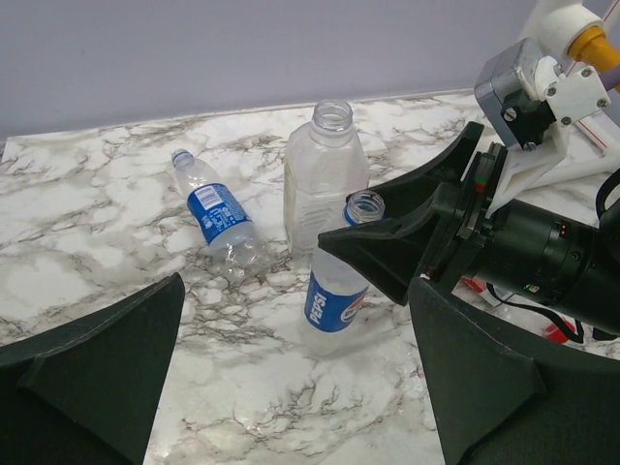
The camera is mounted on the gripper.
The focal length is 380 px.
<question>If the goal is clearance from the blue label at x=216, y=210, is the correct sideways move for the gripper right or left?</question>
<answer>right</answer>
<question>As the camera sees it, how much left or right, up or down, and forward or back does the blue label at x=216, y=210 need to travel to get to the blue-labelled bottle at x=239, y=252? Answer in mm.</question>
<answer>right 25, down 55 and forward 29</answer>
